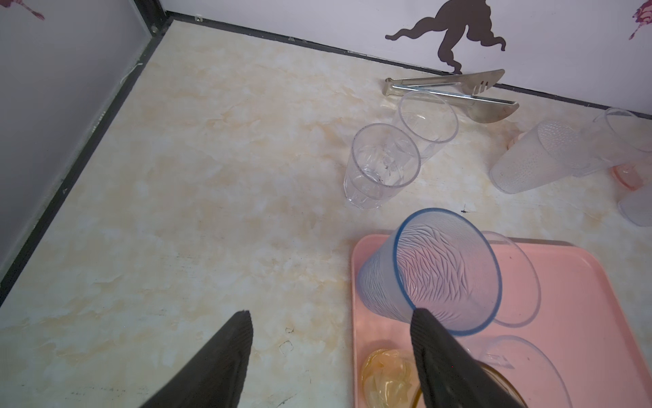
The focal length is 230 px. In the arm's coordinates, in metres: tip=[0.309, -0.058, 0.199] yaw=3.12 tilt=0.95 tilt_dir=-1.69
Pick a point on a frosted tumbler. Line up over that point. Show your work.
Frosted tumbler: pixel (433, 269)
Spot straight below the gripper: (306, 322)
Gap right in the image: about 0.126 m
Gap up in the image: about 0.044 m
Image right, in the arm's axes = (cos(yaw), sin(yaw)) = (cos(3.12), sin(3.12)) = (-1.000, 0.022)
Image up, in the arm's axes = (-sin(yaw), cos(yaw)) = (-0.022, -1.000)
Move = gap right * image right + gap up * image up = 0.126 * (-1.000, 0.022) + 0.044 * (-0.022, -1.000) = (-0.127, -0.041) m
Goal = tip + move = (0.309, -0.058) + (-0.127, -0.041) = (0.182, -0.099) m
Length of the move = sqrt((-0.127)^2 + (-0.041)^2) = 0.133 m
Lined up to begin with (within 0.02 m)? 0.133 >= 0.02, so no
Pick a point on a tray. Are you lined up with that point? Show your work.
Tray: pixel (578, 330)
Spot straight below the gripper: (306, 322)
Gap right in the image: about 0.360 m
Gap up in the image: about -0.014 m
Image right, in the arm's axes = (cos(yaw), sin(yaw)) = (cos(3.12), sin(3.12)) = (-1.000, 0.022)
Image up, in the arm's axes = (-sin(yaw), cos(yaw)) = (-0.022, -1.000)
Move = gap right * image right + gap up * image up = 0.360 * (-1.000, 0.022) + (-0.014) * (-0.022, -1.000) = (-0.360, 0.022) m
Goal = tip + move = (0.309, -0.058) + (-0.360, 0.022) = (-0.051, -0.036) m
Length of the move = sqrt((-0.360)^2 + 0.022^2) = 0.361 m
Lined up (within 0.02 m)? 0.361 >= 0.02, so no
